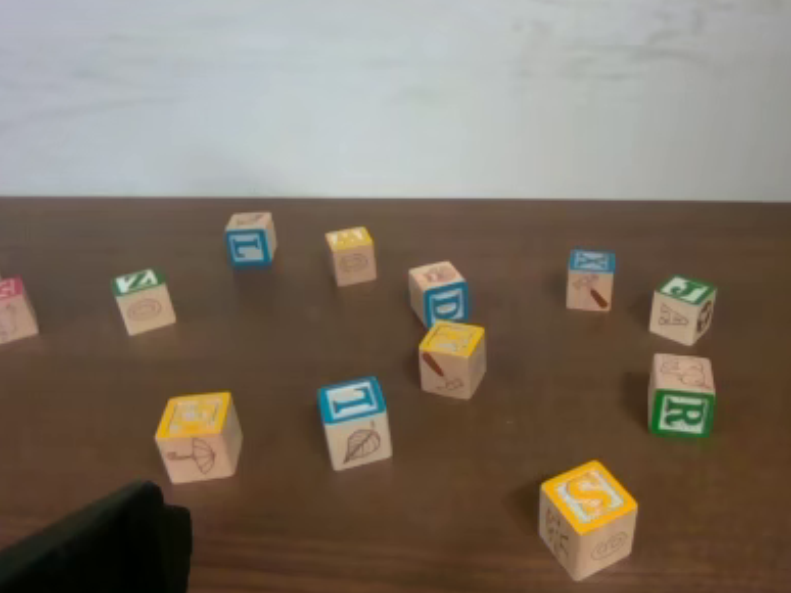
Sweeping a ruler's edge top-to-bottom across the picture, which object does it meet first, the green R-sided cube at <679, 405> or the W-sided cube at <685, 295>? The W-sided cube
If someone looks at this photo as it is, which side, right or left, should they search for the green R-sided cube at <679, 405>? Right
